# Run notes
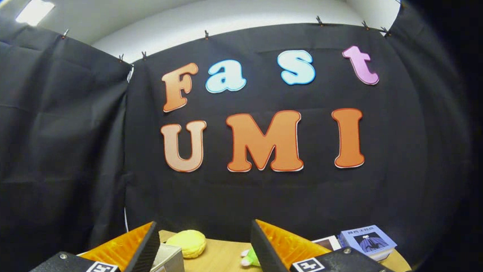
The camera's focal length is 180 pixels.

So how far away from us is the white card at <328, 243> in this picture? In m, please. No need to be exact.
about 0.52 m
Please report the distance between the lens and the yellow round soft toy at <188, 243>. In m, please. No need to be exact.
about 0.55 m
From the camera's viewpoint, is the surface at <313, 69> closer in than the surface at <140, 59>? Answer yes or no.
yes
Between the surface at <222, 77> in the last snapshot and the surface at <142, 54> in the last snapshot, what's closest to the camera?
the surface at <222, 77> in the last snapshot
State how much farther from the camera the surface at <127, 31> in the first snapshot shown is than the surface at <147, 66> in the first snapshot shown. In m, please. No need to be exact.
about 0.63 m
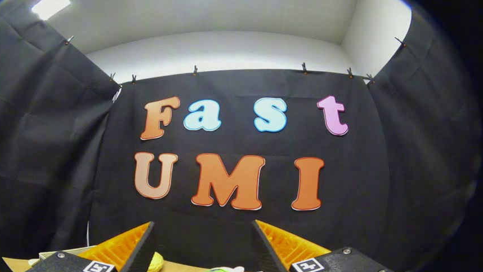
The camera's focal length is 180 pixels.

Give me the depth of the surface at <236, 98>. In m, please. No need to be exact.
about 1.16 m
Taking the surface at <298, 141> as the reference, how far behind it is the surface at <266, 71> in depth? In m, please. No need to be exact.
about 0.29 m
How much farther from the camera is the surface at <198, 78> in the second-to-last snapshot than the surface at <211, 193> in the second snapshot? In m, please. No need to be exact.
0.18 m
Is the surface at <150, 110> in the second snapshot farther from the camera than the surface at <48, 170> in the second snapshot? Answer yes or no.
yes
